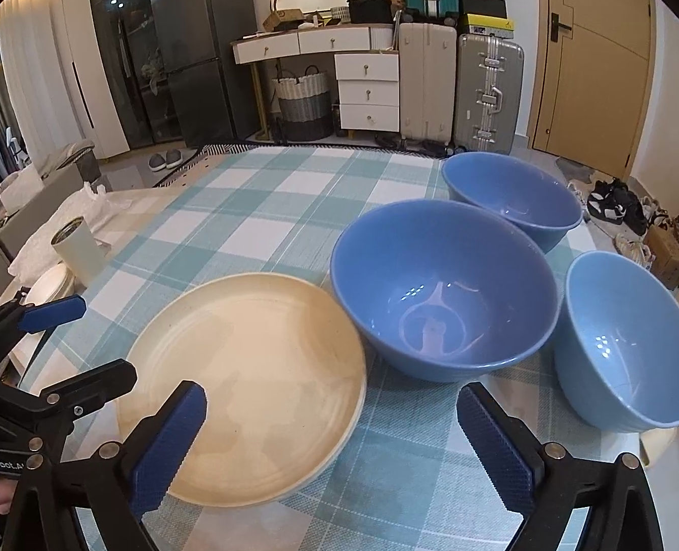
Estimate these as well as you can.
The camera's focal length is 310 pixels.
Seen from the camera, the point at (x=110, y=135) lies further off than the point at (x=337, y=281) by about 2.20 m.
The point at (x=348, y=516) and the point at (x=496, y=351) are 0.18 m apart.
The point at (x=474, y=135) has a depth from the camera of 1.62 m.
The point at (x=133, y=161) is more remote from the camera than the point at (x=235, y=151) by 0.37 m.
